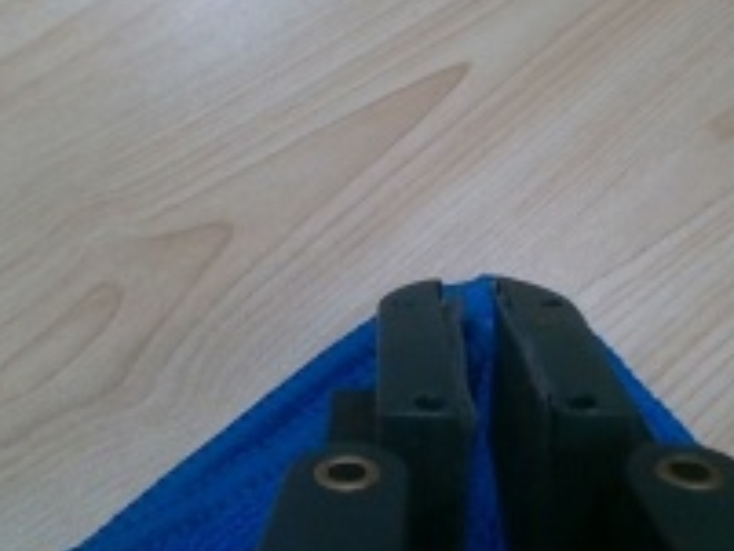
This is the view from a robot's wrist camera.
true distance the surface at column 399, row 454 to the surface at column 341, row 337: 3.0 inches
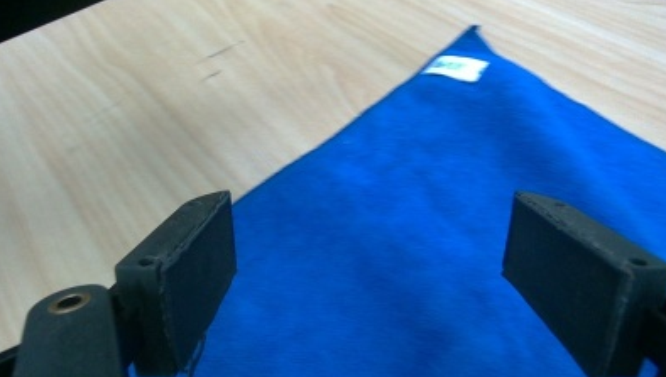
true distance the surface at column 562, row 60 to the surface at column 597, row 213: 5.0 inches
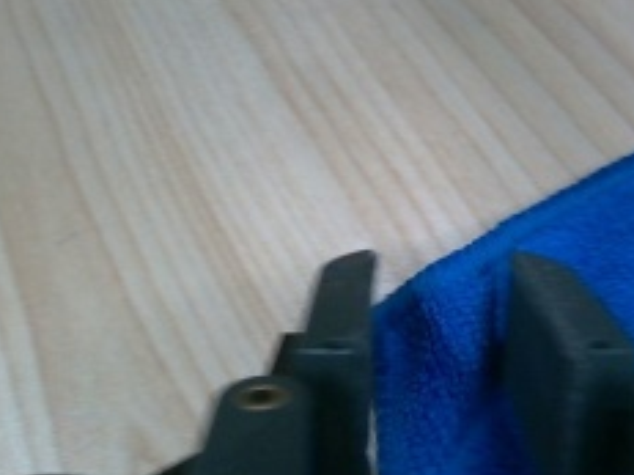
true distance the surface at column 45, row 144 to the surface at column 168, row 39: 1.5 inches
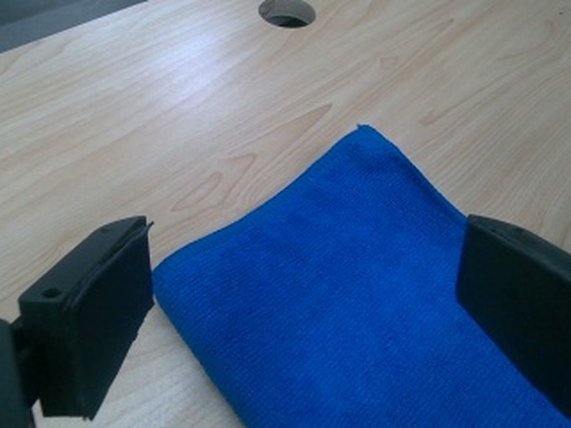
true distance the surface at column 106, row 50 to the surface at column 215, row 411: 10.1 inches
